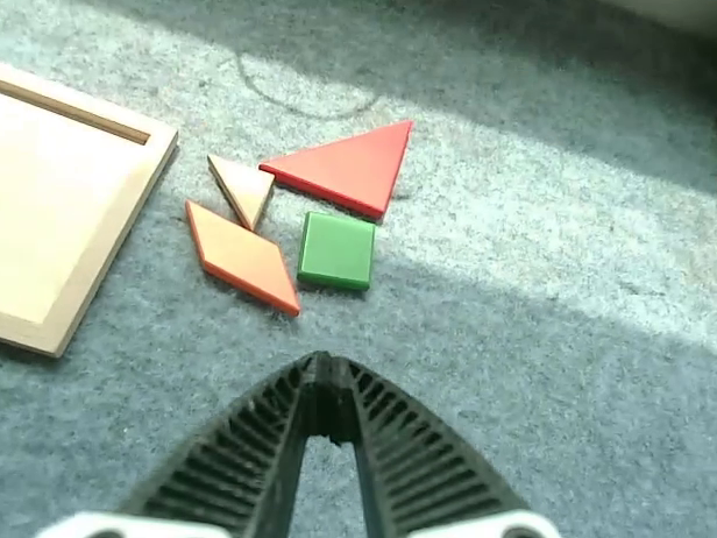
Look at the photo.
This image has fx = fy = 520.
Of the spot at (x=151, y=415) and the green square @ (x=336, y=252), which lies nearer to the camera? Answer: spot at (x=151, y=415)
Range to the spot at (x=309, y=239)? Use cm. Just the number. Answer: 25.5
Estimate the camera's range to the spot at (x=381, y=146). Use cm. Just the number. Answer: 29.1
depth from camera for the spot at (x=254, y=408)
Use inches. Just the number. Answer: 4.0
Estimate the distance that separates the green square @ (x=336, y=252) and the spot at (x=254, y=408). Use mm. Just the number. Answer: 159
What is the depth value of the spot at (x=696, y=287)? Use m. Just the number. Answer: 0.320
